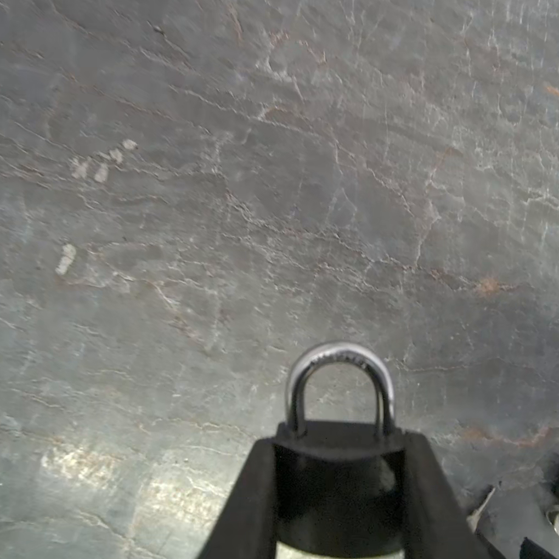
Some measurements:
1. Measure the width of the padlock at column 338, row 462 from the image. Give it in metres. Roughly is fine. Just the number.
0.03
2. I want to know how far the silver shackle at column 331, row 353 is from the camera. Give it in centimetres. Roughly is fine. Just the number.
9
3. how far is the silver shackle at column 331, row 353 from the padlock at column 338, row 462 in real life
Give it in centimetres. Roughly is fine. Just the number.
2
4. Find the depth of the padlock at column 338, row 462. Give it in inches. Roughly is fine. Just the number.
3
